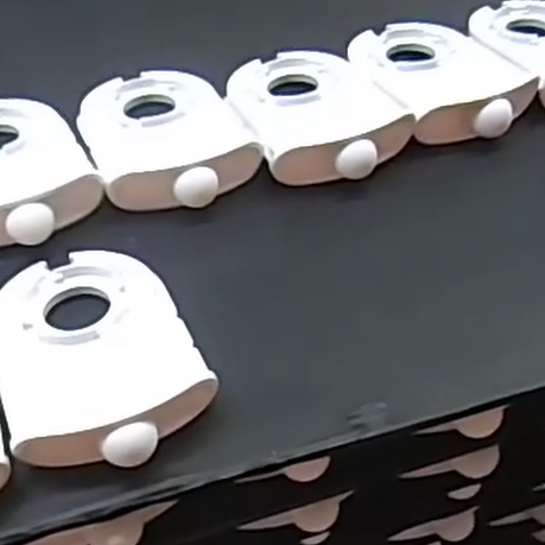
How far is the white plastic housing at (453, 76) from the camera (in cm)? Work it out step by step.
Endpoints: (355, 37), (509, 128)
Real size ≈ 7.5 cm
Size in pixels = √((509 - 355)² + (128 - 37)²) = 179 px
Focal length ≈ 850 px
Depth = focal length × real size / size in pixels = 850 × 7.5 / 179 = 35.6 cm
